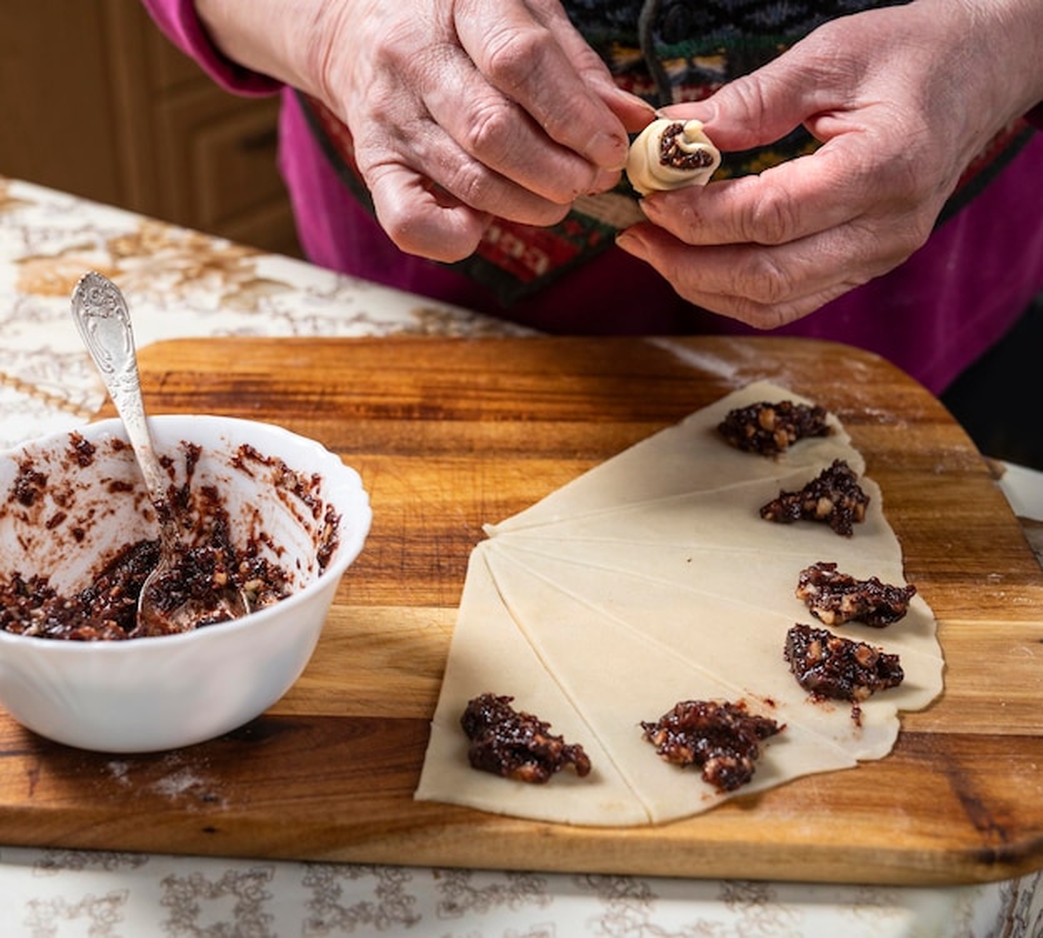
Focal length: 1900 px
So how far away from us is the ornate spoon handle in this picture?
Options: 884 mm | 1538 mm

884 mm

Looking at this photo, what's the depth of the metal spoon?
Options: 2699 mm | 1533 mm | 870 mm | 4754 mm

870 mm

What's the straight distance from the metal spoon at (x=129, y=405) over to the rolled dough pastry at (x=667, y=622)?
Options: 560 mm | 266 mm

266 mm

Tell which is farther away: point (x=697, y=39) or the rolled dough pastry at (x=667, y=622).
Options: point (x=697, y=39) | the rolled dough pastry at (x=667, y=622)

point (x=697, y=39)

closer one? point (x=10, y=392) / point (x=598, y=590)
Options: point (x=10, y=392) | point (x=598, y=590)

point (x=598, y=590)

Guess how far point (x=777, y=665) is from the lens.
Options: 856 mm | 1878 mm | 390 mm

856 mm

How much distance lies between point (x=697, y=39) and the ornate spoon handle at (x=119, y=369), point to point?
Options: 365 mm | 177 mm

365 mm

